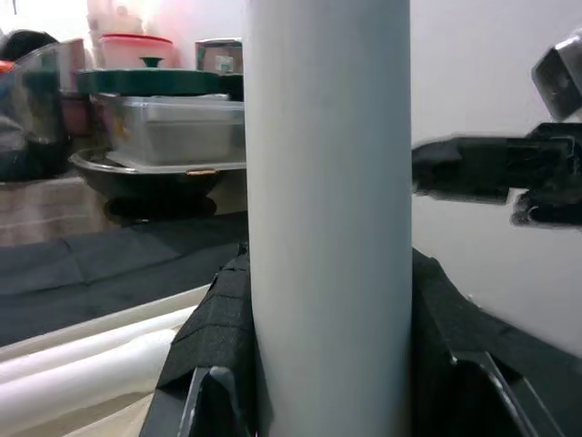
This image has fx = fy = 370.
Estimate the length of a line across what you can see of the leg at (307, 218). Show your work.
True span ≈ 3.0 cm
Edges: (248, 219), (410, 217)
Span in the image = √((410 - 248)² + (219 - 217)²) = 162 px
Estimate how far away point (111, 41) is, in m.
1.017
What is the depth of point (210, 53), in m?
0.936
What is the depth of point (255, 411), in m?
0.068
